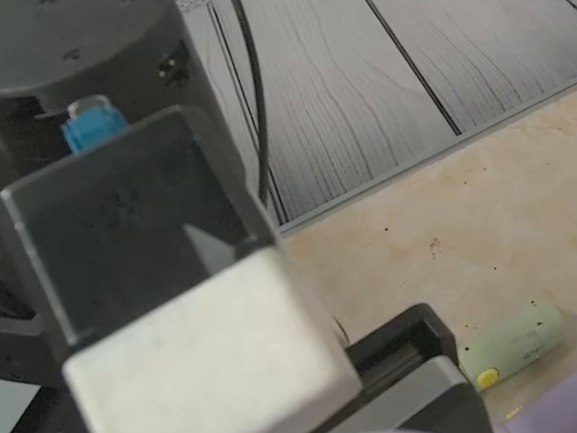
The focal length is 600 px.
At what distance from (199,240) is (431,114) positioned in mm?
649

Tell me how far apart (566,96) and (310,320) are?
0.635 meters

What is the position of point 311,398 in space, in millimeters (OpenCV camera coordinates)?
(3, 20, 72)

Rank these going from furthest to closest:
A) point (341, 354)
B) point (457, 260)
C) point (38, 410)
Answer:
point (457, 260)
point (38, 410)
point (341, 354)

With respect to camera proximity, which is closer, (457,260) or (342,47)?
(457,260)

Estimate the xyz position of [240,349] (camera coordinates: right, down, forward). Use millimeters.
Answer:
(-5, 15, 74)

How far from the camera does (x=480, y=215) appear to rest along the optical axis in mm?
551

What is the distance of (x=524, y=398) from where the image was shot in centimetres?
41.0

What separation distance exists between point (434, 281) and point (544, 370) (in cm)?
13.3

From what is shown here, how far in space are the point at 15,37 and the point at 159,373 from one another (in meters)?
0.120

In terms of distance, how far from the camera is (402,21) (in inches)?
24.81

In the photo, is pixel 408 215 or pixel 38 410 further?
pixel 408 215

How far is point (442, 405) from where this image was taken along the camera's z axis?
13.4cm

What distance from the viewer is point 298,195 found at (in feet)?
2.328

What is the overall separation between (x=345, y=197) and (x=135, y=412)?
0.598 metres

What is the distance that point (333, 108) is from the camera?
668mm

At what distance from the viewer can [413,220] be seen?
0.587 metres

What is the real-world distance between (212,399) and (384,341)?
0.086 m

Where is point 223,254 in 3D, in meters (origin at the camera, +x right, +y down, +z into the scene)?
(-0.007, 0.005, 0.079)

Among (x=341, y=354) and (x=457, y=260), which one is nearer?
(x=341, y=354)

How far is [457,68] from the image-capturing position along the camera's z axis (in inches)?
26.21

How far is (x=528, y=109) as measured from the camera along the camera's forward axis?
24.95 inches

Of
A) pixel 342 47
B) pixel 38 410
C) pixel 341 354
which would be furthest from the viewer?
pixel 342 47
